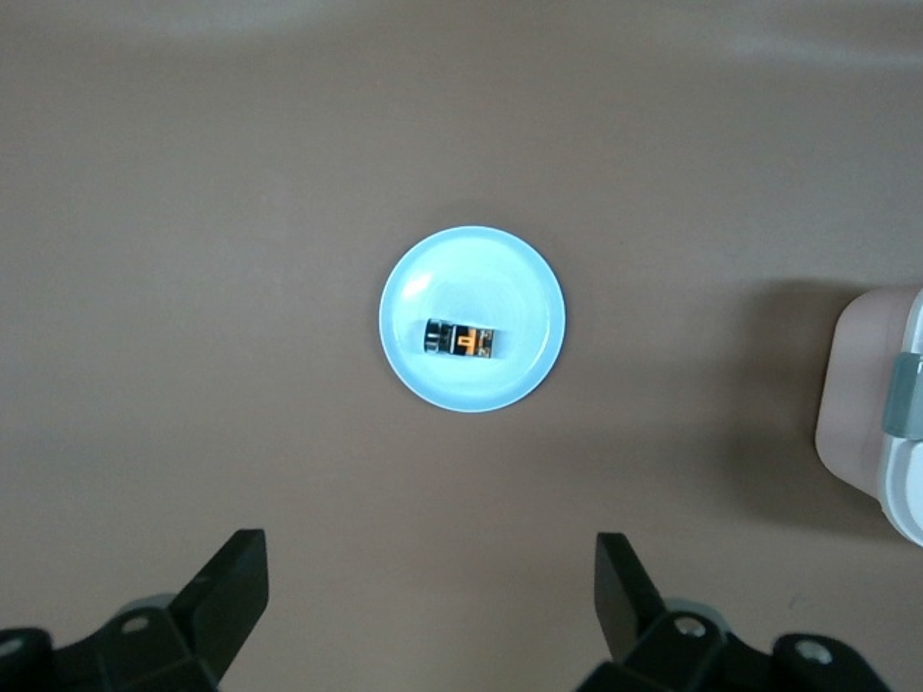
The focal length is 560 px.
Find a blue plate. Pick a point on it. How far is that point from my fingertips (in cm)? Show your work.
Where the fingertips would meet: pixel (431, 563), depth ~ 16.4 cm
Blue plate: pixel (469, 274), depth ~ 56.9 cm
Forward = object depth - fingertip depth = 56.9 - 16.4 = 40.5 cm
Right of the fingertips ~ 1.4 cm
Down from the fingertips ~ -14.1 cm
Straight-line distance = sqrt(forward**2 + right**2 + down**2) = sqrt(40.5**2 + 1.4**2 + (-14.1)**2) = 42.9 cm
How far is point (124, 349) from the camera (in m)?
0.58
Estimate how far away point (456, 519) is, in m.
0.59
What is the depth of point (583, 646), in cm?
59.6
